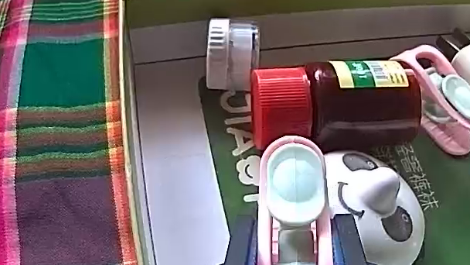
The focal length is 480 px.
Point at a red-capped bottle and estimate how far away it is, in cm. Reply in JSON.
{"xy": [343, 102], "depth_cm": 15.4}
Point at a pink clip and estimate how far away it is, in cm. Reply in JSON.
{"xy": [296, 221], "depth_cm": 11.0}
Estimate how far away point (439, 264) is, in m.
0.151
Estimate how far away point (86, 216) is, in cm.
14.8
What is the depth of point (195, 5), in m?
0.176
